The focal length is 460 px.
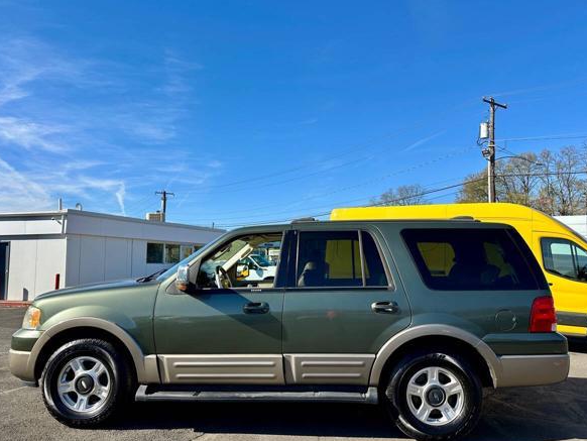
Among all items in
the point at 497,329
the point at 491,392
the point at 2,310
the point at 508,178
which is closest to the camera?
the point at 497,329

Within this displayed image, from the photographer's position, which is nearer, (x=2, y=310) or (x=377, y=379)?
(x=377, y=379)

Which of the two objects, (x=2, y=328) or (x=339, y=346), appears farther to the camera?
(x=2, y=328)

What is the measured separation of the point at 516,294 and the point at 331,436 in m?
2.16

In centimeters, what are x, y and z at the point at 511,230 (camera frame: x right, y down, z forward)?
(218, 10, 452)

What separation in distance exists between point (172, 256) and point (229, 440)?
2216 cm

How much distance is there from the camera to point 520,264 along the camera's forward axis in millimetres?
4337

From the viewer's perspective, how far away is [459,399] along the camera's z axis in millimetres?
4063

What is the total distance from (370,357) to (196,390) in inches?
64.5

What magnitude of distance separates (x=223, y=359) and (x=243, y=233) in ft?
4.10

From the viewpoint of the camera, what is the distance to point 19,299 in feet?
58.8

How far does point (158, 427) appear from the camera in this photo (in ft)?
14.4

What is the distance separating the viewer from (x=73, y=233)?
17.9 m

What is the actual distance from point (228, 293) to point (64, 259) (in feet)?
51.1

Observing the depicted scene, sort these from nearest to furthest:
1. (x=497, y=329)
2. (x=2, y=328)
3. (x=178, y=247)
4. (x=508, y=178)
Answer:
(x=497, y=329), (x=2, y=328), (x=178, y=247), (x=508, y=178)

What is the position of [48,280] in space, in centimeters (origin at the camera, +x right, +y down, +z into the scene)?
(-936, 229, 1762)

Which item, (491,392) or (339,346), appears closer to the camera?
(339,346)

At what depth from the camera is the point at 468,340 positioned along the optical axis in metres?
4.06

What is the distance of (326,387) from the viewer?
4.17m

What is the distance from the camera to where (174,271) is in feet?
14.8

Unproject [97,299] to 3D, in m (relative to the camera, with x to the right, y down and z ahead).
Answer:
(-1.89, 0.76, 4.42)

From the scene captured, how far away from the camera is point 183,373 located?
4235 millimetres

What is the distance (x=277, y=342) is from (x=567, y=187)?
4479 cm
